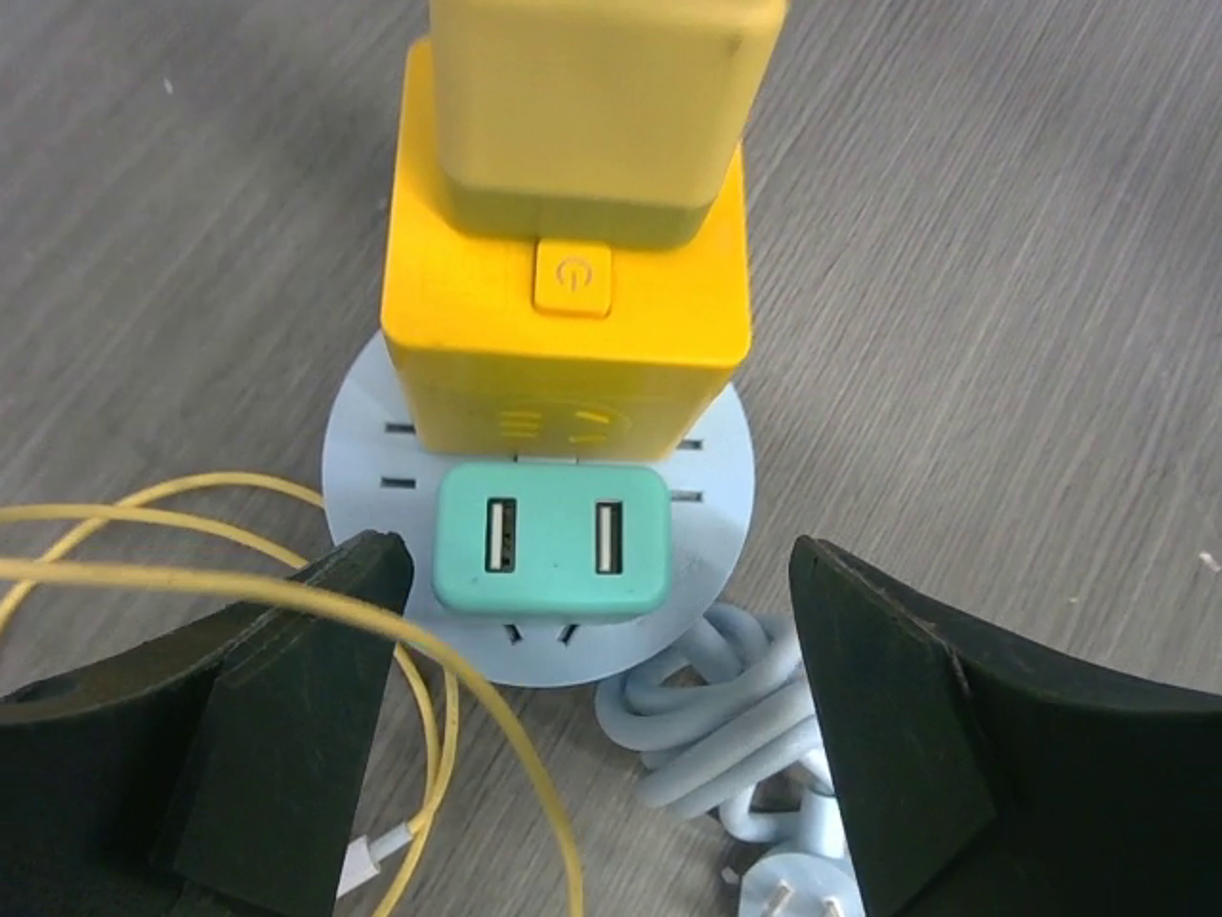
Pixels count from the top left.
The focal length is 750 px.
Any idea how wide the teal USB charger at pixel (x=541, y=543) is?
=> Approx. 2.6 centimeters.
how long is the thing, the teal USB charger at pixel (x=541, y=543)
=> Approx. 3.8 centimeters.
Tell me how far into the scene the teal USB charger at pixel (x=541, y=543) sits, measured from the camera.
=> Approx. 12.3 centimeters.
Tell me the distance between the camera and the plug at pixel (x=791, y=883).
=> Approx. 18.0 centimeters.
